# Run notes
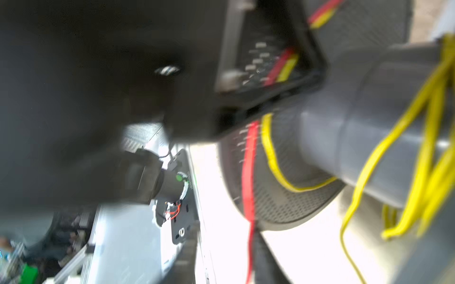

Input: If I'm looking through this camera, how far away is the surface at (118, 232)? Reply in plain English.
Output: 48.6 centimeters, roughly.
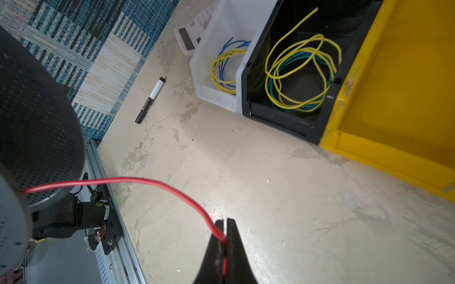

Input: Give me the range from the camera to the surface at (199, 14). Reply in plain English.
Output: Roughly 41.8 centimeters.
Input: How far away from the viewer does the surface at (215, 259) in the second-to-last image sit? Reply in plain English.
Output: 25.2 centimeters or so.
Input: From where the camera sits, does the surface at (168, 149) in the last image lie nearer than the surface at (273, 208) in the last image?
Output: No.
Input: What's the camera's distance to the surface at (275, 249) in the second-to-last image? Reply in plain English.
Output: The surface at (275, 249) in the second-to-last image sits about 20.4 centimeters away.
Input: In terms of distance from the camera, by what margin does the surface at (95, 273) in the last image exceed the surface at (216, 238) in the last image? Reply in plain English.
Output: That's about 33.6 centimeters.
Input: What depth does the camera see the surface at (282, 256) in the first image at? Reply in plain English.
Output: I'd say 19.6 centimeters.
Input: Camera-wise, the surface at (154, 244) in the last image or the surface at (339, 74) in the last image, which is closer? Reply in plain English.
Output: Going with the surface at (339, 74) in the last image.
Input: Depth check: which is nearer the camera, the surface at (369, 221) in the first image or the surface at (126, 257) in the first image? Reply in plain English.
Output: The surface at (369, 221) in the first image is in front.
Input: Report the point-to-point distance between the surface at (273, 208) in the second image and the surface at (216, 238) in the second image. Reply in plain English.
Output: The distance is about 18.7 centimeters.
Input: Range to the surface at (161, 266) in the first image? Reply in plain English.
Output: Roughly 32.0 centimeters.
